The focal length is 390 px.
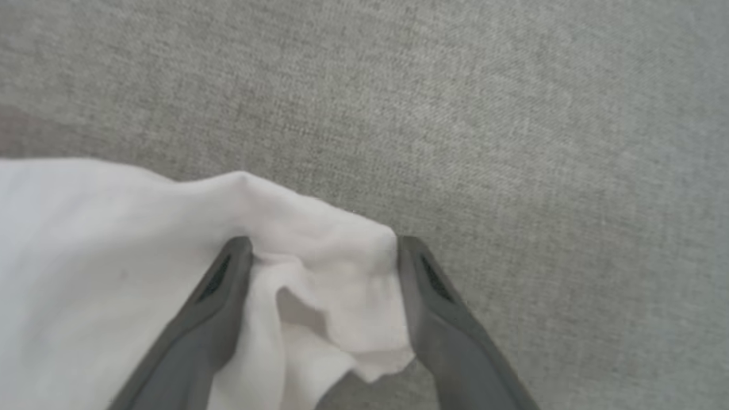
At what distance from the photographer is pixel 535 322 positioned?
12.9cm

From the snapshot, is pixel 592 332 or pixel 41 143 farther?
pixel 592 332

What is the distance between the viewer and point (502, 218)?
126 mm

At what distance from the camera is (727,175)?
15.2 centimetres

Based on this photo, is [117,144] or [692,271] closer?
[117,144]

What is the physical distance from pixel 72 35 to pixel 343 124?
0.251 ft

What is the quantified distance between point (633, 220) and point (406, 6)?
0.334 ft

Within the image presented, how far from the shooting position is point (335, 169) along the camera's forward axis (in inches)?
4.35

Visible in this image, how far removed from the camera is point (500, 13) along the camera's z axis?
0.126 m

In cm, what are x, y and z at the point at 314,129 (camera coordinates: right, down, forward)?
(-1.4, -2.1, 10.9)

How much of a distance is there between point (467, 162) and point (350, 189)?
3.8cm

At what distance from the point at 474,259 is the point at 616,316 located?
54mm

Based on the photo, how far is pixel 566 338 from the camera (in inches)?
5.21

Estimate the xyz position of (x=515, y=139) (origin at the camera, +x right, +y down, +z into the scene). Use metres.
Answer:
(0.046, -0.020, 0.127)

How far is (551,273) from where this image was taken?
0.429 feet

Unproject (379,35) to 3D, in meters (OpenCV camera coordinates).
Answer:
(0.005, -0.050, 0.114)

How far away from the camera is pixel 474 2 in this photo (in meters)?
0.123

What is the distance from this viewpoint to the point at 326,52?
110mm

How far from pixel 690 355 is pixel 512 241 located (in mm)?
80
